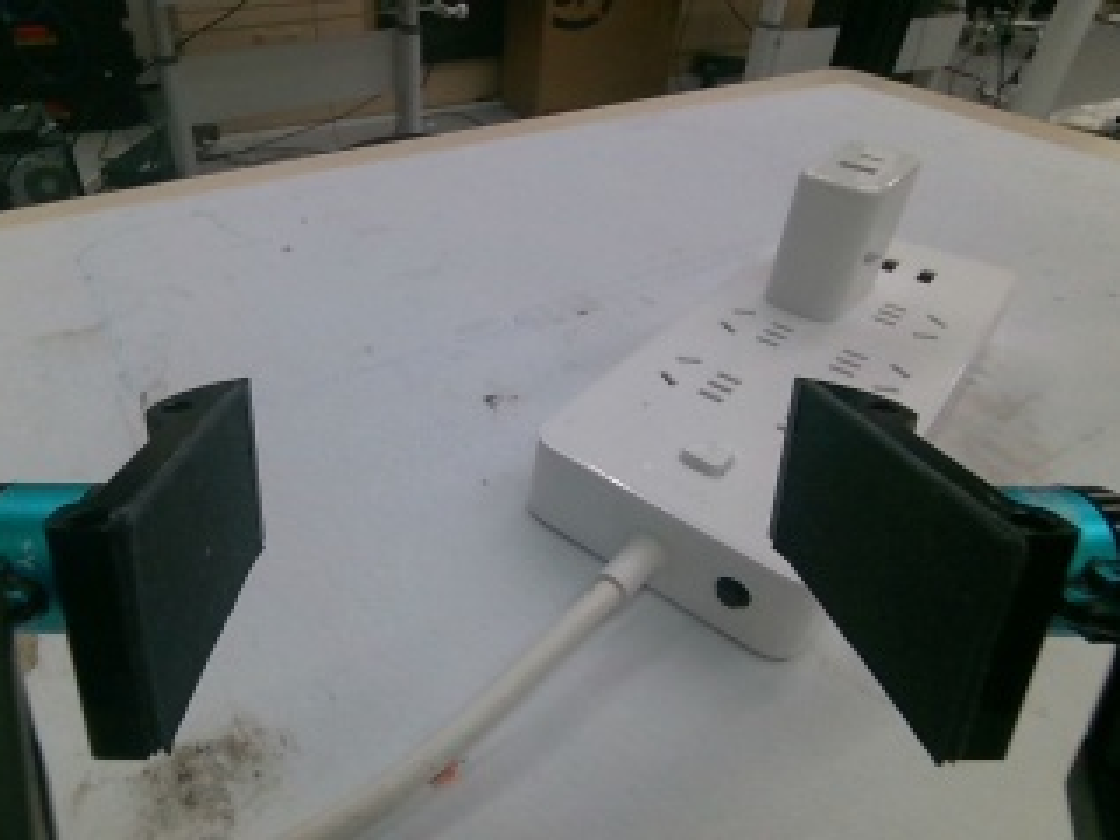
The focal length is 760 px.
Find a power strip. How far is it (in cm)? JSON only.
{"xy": [659, 449], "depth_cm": 21.1}
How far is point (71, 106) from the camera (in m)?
2.453
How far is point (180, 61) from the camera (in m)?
1.637
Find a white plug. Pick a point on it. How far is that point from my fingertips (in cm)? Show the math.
Where the fingertips would meet: at (521, 461), depth ≈ 11.2 cm
White plug: at (845, 215), depth ≈ 24.4 cm
Forward = object depth - fingertip depth = 24.4 - 11.2 = 13.2 cm
Right of the fingertips ≈ 11.8 cm
Down from the fingertips ≈ -7.2 cm
Distance = sqrt(forward^2 + right^2 + down^2) = sqrt(13.2^2 + 11.8^2 + (-7.2)^2) = 19.1 cm
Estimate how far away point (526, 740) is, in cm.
17.6
